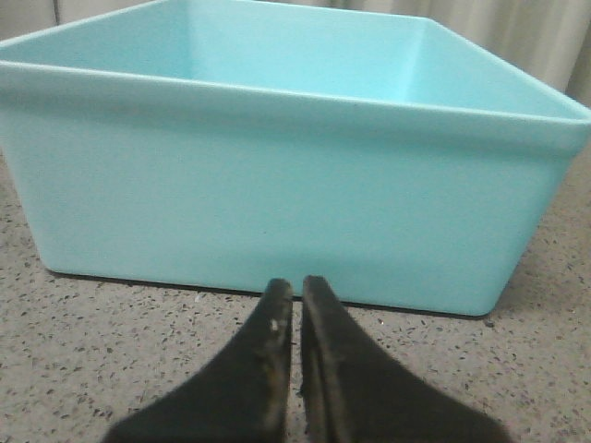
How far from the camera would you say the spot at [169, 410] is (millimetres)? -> Around 56 mm.
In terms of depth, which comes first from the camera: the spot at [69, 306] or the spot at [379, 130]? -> The spot at [379, 130].
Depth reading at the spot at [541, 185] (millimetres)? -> Around 178 mm.
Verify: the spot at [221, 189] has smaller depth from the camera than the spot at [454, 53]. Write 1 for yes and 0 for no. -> 1
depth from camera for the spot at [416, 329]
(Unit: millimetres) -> Around 216 mm.
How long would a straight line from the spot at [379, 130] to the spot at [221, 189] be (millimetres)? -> Around 68 mm.
